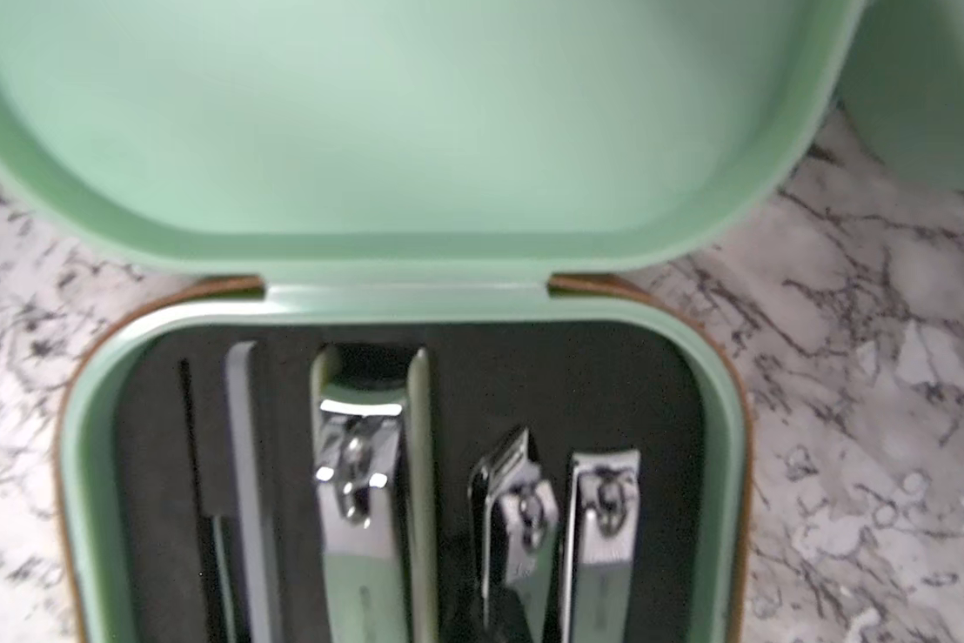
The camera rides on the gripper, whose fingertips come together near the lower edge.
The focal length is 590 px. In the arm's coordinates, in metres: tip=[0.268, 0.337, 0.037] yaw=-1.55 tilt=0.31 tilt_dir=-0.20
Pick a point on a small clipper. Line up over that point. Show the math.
Small clipper: pixel (605, 505)
Going straight down, the gripper lands at: (484, 540)
Error right in the picture: about 0.019 m
Error up in the picture: about 0.018 m
Picture right, in the arm's axes = (cos(yaw), sin(yaw)) = (cos(-1.55), sin(-1.55)) = (0.021, -1.000)
Picture up, in the arm's axes = (-sin(yaw), cos(yaw)) = (1.000, 0.021)
Move = error right * picture right + error up * picture up = 0.019 * (0.021, -1.000) + 0.018 * (1.000, 0.021) = (0.018, -0.019) m
Goal = tip + move = (0.268, 0.337) + (0.018, -0.019) = (0.286, 0.318) m
Distance to move = sqrt(0.018^2 + (-0.019)^2) = 0.026 m
Lined up before moving (within 0.02 m)? 0.026 >= 0.02, so no
